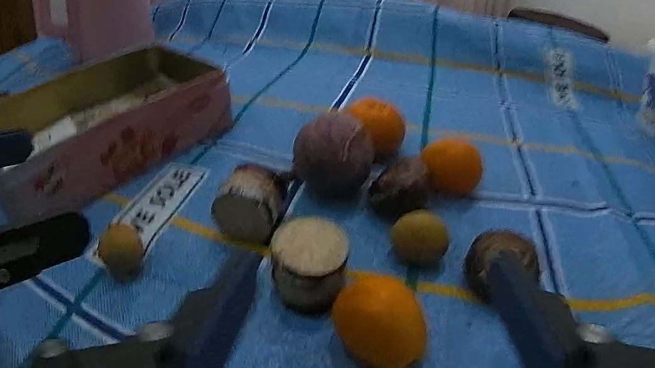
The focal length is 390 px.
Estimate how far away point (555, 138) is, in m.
0.308
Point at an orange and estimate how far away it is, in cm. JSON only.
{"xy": [379, 321], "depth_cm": 12.6}
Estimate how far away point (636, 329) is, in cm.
14.1
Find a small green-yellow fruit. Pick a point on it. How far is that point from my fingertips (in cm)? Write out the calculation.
Where the fingertips would meet: pixel (374, 257), depth ≈ 12.9 cm
Small green-yellow fruit: pixel (421, 239), depth ≈ 17.9 cm
Forward = object depth - fingertip depth = 17.9 - 12.9 = 5.0 cm
Right of the fingertips ≈ 2.3 cm
Down from the fingertips ≈ 0.5 cm
Distance = √(forward² + right² + down²) = √(5.0² + 2.3² + 0.5²) = 5.5 cm
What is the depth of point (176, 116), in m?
0.246
